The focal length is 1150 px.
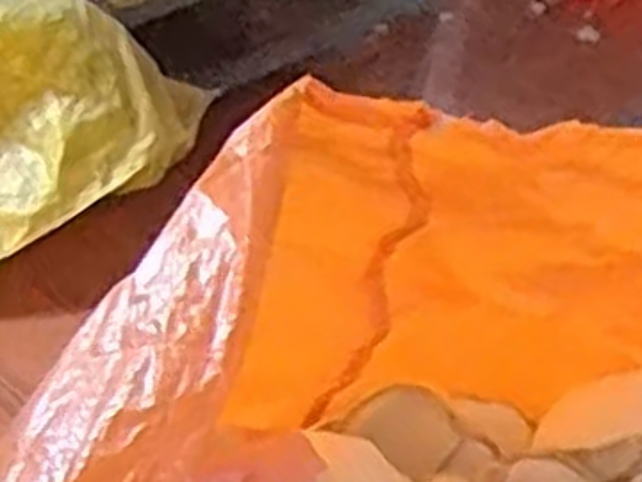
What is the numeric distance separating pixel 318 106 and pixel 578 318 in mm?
490

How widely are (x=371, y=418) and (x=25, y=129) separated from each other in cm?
72.7

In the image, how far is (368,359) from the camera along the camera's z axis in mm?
1159

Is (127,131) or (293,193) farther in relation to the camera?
(127,131)

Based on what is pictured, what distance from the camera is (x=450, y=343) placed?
1234 millimetres

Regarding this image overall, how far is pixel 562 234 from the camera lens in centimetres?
117.5

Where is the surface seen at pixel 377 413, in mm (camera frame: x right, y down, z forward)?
(58, 182, 1247)

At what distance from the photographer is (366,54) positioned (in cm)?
264.7

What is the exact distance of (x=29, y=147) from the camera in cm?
165.3

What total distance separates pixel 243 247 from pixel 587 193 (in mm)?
454

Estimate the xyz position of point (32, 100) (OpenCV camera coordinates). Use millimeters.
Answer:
(-422, -210, 1684)

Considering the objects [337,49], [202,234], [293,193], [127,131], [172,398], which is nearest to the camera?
[172,398]

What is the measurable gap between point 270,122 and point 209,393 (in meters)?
0.22

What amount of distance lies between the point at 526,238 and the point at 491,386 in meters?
0.21

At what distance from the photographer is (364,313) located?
111.8cm

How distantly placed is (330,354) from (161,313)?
347 mm

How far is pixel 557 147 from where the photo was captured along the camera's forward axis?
3.746ft

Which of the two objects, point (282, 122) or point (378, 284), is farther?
point (378, 284)

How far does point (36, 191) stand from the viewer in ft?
5.36

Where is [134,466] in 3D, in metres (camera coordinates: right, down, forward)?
(-0.117, 0.144, 0.725)

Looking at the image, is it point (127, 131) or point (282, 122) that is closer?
point (282, 122)

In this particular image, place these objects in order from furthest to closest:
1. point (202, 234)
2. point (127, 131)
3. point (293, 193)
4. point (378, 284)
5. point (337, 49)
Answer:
point (337, 49)
point (127, 131)
point (378, 284)
point (293, 193)
point (202, 234)

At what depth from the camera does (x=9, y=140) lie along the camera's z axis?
164.9 cm
